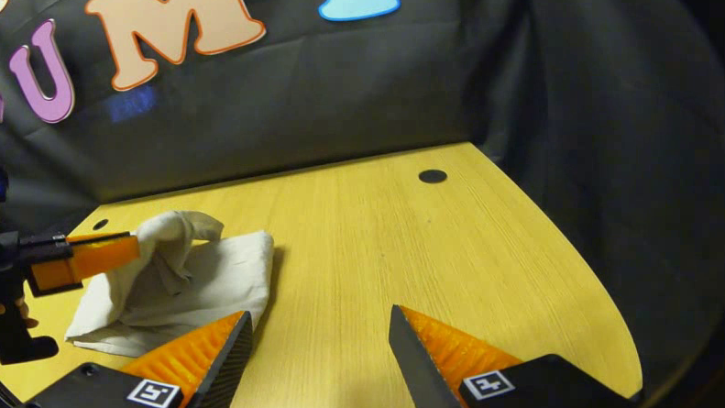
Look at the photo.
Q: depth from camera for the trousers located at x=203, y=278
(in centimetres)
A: 35.2 cm.
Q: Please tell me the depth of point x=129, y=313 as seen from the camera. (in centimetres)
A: 28.7 cm.
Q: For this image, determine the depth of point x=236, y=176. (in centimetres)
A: 68.9 cm.
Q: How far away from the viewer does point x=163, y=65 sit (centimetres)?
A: 46.1 cm.
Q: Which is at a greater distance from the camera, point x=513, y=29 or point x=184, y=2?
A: Point x=513, y=29.
